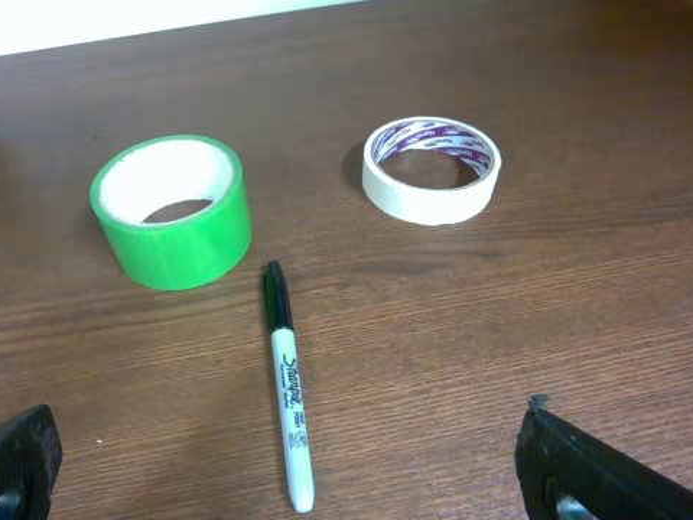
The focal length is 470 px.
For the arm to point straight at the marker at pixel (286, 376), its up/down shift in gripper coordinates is 8 centimeters down.
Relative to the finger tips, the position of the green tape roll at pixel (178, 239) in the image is higher.
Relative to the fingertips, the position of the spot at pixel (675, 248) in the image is higher.
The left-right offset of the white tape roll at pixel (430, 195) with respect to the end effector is 9 centimeters to the right.
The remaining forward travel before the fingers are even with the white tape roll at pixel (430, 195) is 21 centimeters.
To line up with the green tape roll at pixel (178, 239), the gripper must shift left.
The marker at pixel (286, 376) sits 14 centimeters from the gripper's fingertips.
